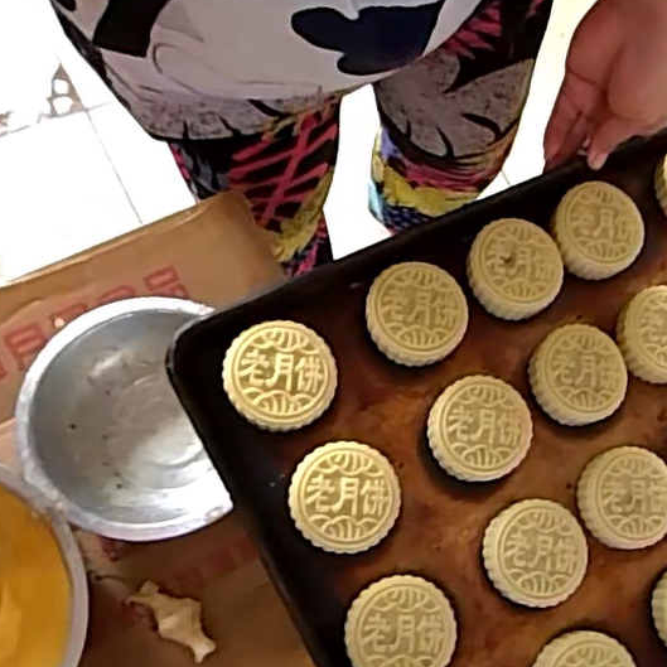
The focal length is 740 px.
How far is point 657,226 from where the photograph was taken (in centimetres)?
59.0

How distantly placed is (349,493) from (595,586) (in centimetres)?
19.1

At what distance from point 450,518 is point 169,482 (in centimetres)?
24.2

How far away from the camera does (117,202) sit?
1.385 metres

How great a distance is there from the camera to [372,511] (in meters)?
0.481

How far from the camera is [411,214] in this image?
114.1 cm

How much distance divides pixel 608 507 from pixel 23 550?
0.421 metres

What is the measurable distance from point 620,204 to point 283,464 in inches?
12.53

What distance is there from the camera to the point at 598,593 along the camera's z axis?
0.488 metres

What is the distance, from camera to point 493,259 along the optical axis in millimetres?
537

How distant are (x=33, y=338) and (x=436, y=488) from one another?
0.359 m

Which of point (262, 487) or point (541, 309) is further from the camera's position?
point (541, 309)

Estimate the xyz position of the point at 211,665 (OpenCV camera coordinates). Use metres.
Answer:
(-0.093, 0.265, 0.593)

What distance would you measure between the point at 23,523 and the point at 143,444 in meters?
0.106

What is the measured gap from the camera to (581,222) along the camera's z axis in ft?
1.787

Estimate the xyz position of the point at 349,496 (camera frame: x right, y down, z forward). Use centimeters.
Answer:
(1.3, 10.8, 48.3)

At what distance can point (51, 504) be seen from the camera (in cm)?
56.1

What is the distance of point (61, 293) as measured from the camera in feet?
2.210

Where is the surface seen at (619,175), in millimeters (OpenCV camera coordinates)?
(245, -133, 615)
